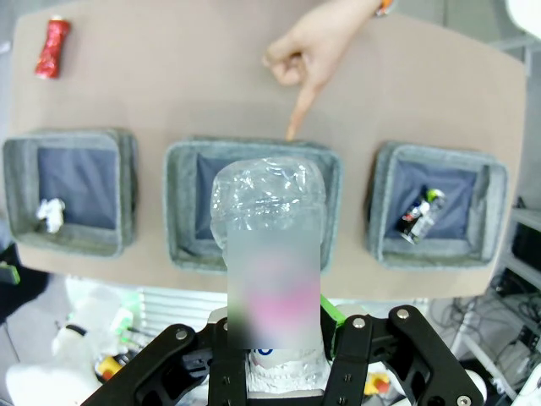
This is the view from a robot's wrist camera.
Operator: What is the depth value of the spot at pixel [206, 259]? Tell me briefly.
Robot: 56.5 cm from the camera.
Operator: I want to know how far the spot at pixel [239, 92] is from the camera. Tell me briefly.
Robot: Roughly 52.0 cm from the viewpoint.
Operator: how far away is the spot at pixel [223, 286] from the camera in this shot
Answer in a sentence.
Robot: That's 61.8 cm.
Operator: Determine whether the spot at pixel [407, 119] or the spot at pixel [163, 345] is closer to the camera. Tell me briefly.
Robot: The spot at pixel [163, 345], I think.
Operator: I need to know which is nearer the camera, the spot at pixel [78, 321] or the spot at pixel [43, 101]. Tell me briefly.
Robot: Closer: the spot at pixel [43, 101]
